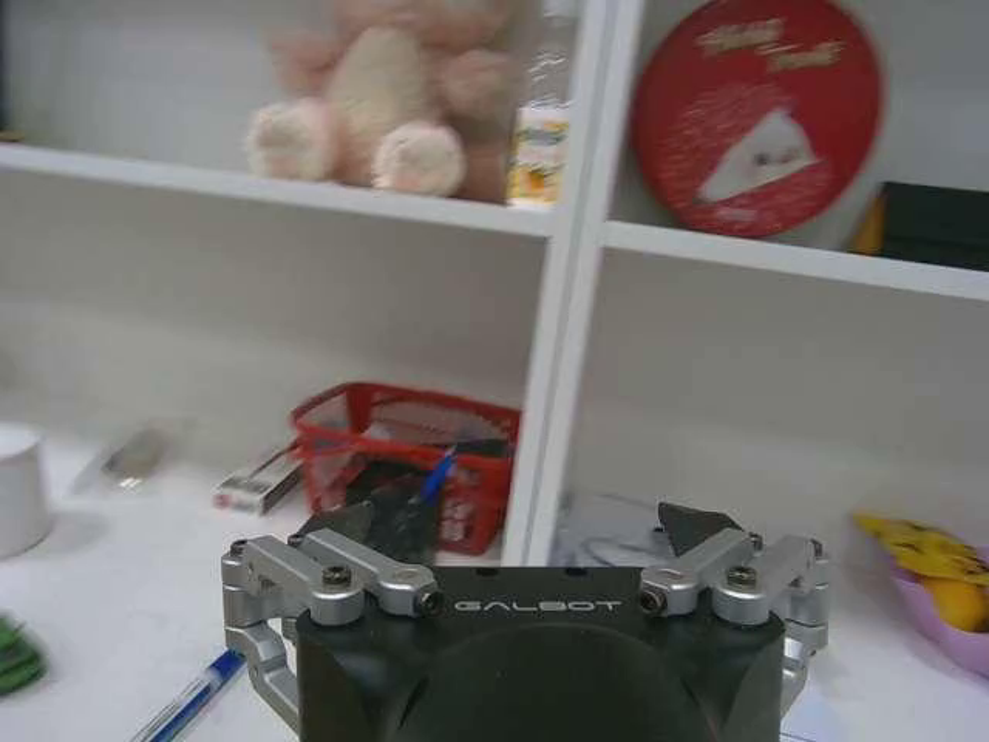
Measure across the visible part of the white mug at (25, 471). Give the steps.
Physical size ≈ 10.9 cm
Edges: (25, 427), (25, 549)
Size in the image = 549 - 427 = 122 px
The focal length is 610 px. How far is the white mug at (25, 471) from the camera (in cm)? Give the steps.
Distance from the camera = focal length · physical size / size in the image = 610 · 10.9 / 122 = 54.5 cm
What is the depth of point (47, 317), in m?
0.86
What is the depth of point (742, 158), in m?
0.55
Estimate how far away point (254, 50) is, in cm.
70.6
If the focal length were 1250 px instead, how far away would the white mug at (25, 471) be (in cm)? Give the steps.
Distance from the camera = focal length · physical size / size in the image = 1250 · 10.9 / 122 = 111.7 cm
